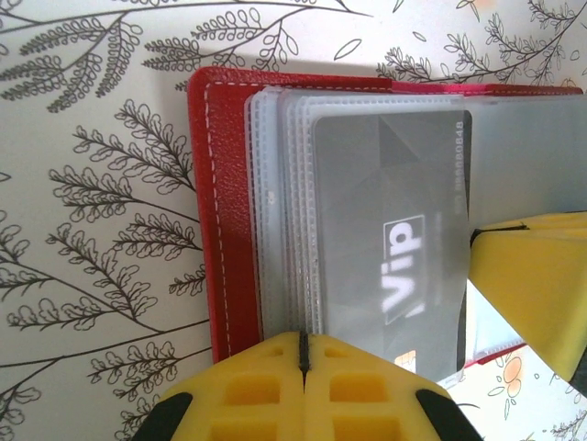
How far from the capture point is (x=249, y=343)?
0.294 feet

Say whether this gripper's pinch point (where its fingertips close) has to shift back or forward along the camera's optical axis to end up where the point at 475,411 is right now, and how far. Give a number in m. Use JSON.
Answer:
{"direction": "forward", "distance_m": 0.055}

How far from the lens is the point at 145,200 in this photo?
3.18 inches

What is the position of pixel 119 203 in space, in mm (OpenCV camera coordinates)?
(-39, -4, 78)

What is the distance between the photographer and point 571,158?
0.13 metres

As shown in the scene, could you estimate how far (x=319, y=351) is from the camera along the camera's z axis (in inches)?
3.12

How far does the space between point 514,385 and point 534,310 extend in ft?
0.31

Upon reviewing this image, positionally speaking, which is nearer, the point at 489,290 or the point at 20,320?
the point at 20,320

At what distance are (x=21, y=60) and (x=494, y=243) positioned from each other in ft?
0.40

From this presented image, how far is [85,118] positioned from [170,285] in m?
0.04

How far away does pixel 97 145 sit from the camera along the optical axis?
7.5cm

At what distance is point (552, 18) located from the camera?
5.59 inches

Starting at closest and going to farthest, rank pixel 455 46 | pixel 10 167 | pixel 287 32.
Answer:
1. pixel 10 167
2. pixel 287 32
3. pixel 455 46

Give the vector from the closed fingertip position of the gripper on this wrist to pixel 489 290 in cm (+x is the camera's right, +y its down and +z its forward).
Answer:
(5.5, -1.4, 1.0)

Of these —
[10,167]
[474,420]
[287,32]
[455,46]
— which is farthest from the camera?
[474,420]

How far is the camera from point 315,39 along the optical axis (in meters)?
0.10

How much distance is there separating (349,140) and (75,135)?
60 millimetres

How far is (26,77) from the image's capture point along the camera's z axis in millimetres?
68

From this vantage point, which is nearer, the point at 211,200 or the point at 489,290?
the point at 211,200

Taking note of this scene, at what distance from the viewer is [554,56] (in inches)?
5.72

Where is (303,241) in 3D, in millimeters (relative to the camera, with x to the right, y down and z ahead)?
(2, 5, 85)

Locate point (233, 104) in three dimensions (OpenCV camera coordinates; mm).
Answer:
(-14, -26, 80)

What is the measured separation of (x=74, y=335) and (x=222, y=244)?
0.123 feet

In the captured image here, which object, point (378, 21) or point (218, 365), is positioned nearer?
point (218, 365)

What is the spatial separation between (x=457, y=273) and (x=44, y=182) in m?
0.11

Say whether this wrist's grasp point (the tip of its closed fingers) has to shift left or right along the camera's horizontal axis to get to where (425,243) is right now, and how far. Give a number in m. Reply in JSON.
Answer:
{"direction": "right", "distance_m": 0.035}

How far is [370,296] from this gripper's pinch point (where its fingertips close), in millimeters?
23
